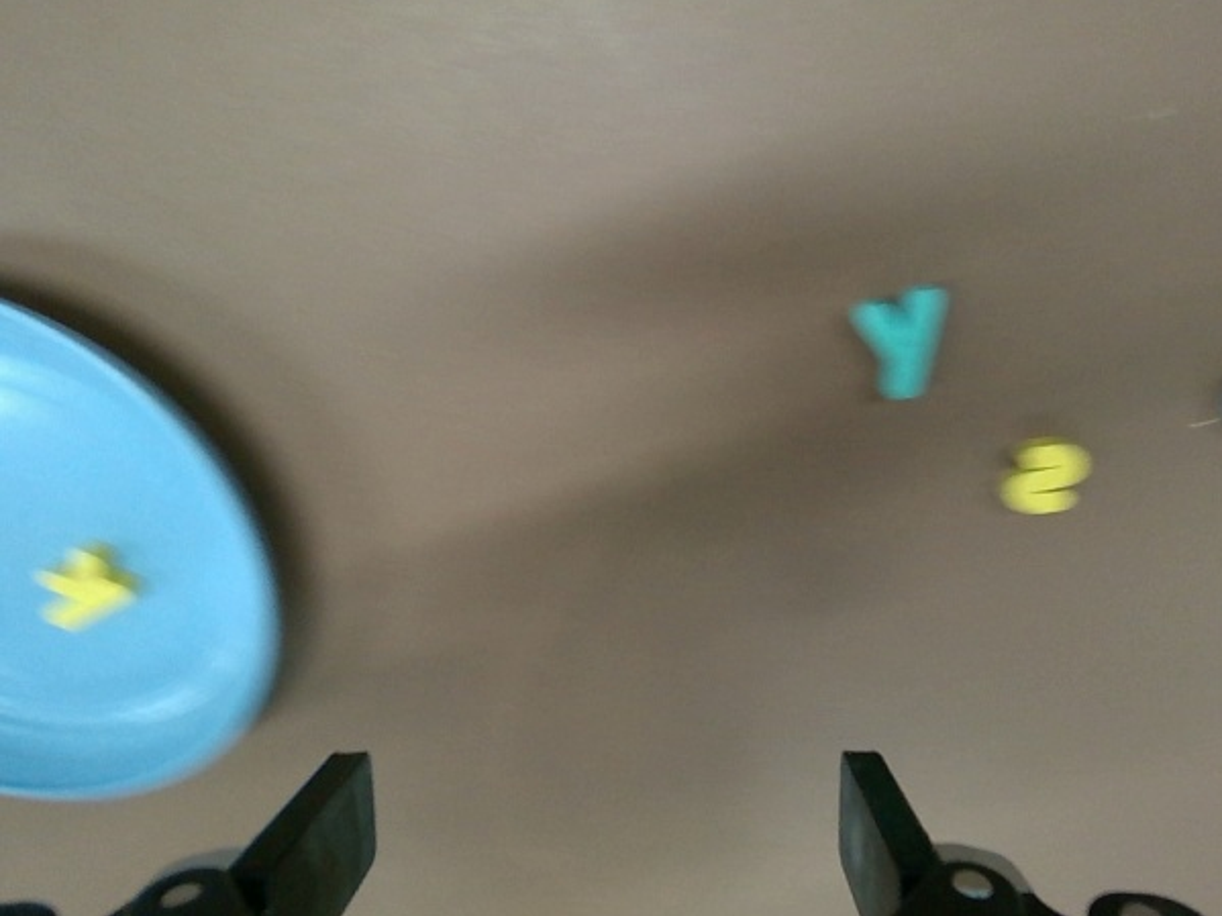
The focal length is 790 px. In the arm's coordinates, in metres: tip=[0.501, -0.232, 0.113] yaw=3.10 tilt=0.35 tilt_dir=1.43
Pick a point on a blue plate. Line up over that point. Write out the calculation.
Blue plate: pixel (137, 588)
Going straight down, the gripper lands at: (639, 505)
Offset right in the image: about -0.180 m
Offset up in the image: about -0.029 m
Image right, in the arm's axes = (cos(yaw), sin(yaw)) = (cos(3.10), sin(3.10)) = (-0.999, 0.042)
Image up, in the arm's axes = (-sin(yaw), cos(yaw)) = (-0.042, -0.999)
Move = offset right * image right + offset up * image up = -0.180 * (-0.999, 0.042) + (-0.029) * (-0.042, -0.999) = (0.181, 0.021) m
Target = tip + move = (0.501, -0.232) + (0.181, 0.021) = (0.682, -0.211) m
Length of the move = sqrt(0.181^2 + 0.021^2) = 0.182 m
Lined up already (within 0.02 m)? 0.182 >= 0.02, so no
